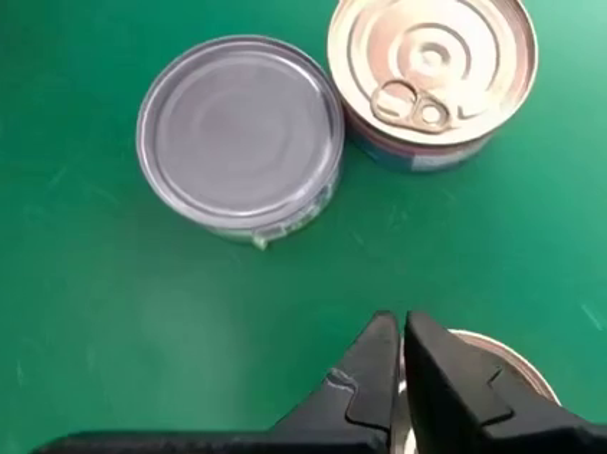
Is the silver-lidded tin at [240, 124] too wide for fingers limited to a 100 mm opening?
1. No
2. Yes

1

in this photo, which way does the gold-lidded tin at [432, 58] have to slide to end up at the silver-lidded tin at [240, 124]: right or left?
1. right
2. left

2

